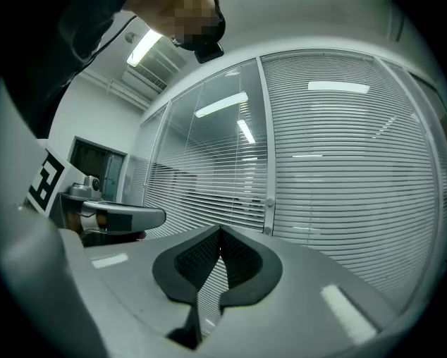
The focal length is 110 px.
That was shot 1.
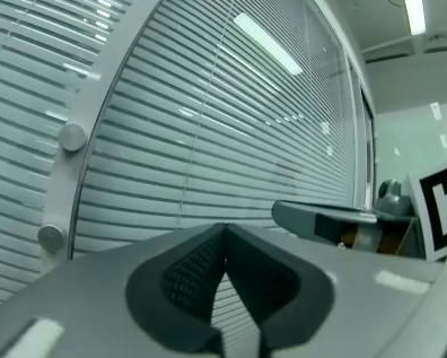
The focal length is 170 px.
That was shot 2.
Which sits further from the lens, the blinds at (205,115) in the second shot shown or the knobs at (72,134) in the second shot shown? blinds
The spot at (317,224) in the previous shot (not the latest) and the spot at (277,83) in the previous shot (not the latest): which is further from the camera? spot at (277,83) in the previous shot (not the latest)
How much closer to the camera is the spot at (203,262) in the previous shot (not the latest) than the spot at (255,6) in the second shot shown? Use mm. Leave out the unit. 260
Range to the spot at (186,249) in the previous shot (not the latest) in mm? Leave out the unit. 64
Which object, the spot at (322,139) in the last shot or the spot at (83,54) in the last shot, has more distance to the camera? spot at (322,139) in the last shot
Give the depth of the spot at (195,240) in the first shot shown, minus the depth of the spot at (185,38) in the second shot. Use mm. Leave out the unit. -162
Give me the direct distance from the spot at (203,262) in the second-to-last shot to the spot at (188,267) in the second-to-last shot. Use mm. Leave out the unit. 23
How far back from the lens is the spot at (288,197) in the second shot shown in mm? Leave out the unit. 450
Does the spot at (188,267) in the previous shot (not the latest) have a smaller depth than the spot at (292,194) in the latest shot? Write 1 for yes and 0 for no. 1
